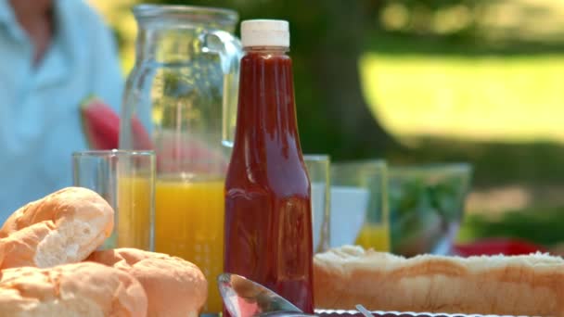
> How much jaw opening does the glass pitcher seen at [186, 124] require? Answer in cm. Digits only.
9.8
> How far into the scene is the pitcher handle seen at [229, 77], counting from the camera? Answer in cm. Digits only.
118.7
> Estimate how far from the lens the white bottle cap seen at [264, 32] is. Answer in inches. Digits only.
40.4
